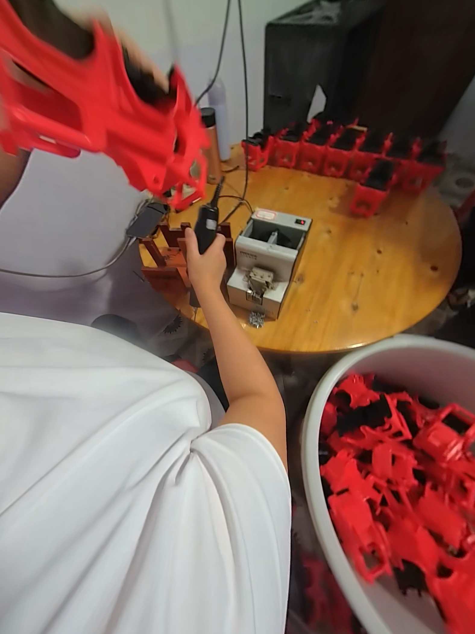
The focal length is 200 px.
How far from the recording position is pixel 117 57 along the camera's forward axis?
0.502 feet

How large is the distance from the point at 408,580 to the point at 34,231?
131.3 centimetres

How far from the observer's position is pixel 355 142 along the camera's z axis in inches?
26.71

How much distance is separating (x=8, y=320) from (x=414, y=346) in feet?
2.434

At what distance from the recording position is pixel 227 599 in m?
0.087

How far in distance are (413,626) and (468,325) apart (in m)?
0.808

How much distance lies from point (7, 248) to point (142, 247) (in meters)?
0.314

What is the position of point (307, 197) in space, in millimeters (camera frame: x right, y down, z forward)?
(243, -413, 705)

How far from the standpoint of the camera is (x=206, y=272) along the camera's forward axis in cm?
37.3

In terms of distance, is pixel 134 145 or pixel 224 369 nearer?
pixel 134 145

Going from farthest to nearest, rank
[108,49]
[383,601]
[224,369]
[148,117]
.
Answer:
1. [383,601]
2. [224,369]
3. [148,117]
4. [108,49]

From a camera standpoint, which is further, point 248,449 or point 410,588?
point 410,588

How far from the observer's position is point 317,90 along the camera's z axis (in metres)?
0.884

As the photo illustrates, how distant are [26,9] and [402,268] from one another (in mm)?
693

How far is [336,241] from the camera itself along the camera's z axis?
591 mm

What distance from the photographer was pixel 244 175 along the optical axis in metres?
0.811

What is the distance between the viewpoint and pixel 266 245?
1.276 feet

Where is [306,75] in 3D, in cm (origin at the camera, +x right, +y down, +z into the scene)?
(30.6, -106.3, 89.4)

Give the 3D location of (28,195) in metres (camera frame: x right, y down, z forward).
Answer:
(-0.494, -0.286, 0.480)

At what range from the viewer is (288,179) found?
764 millimetres

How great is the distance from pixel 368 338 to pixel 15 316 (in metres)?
0.568

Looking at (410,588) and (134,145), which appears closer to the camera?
(134,145)

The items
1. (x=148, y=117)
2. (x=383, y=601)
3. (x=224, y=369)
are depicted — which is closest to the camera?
(x=148, y=117)
